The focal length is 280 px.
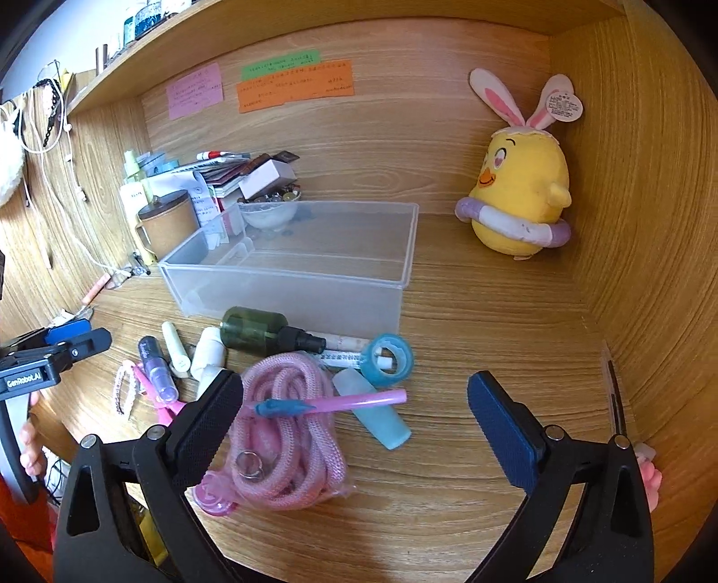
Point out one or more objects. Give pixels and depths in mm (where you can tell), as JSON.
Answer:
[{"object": "dark green bottle", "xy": [255, 329], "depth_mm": 220}, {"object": "blue tape ring", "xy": [387, 359]}, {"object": "clear plastic bin", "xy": [292, 286]}, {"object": "yellow plush chick", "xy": [520, 197], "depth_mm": 256}]

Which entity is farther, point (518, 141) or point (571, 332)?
point (518, 141)

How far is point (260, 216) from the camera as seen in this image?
0.362m

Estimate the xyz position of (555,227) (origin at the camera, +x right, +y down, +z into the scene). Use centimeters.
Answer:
(22.9, -8.0, 24.6)

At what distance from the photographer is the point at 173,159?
451mm

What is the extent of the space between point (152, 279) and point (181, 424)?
42.2cm

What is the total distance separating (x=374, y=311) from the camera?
0.213 metres

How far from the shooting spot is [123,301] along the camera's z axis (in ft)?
1.096

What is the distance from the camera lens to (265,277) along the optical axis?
216 millimetres

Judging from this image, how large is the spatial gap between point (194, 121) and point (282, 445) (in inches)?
22.46

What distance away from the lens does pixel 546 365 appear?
0.658 ft

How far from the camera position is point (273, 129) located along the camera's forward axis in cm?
40.0

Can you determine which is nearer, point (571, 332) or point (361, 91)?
point (571, 332)

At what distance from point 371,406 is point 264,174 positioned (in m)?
0.369

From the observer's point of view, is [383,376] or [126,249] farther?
[126,249]

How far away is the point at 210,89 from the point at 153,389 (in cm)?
50.1

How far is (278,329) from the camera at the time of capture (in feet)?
0.728

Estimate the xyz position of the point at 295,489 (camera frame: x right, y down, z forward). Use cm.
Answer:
(-3.3, 10.9, 12.7)
